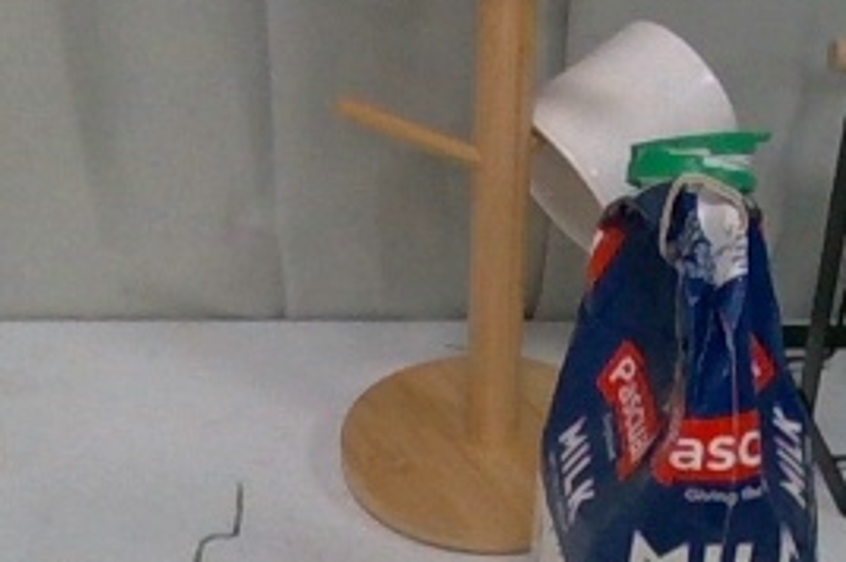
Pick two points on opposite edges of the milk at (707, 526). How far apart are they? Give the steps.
Physical size ≈ 7.3 cm
Edge pixels: (538, 523), (816, 529)
Size in the image = √((816 − 538)² + (529 − 523)²) = 278 px
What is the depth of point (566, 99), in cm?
46.8
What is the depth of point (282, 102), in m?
0.54
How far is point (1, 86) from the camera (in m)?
0.54
